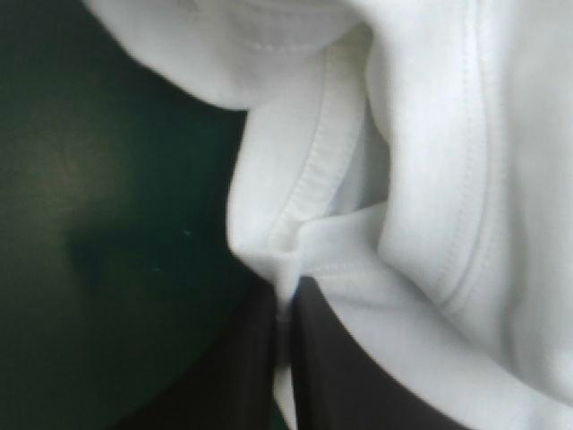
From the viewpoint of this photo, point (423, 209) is 0.112 meters away.
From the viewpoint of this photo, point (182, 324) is 0.121 meters away.
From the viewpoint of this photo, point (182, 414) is 0.061 meters away.
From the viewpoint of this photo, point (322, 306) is 0.098 meters away.
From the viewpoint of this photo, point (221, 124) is 0.106 meters away.
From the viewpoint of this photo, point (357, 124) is 0.111 meters away.
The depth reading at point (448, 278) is 0.118 meters.
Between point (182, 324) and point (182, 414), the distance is 0.061 meters.
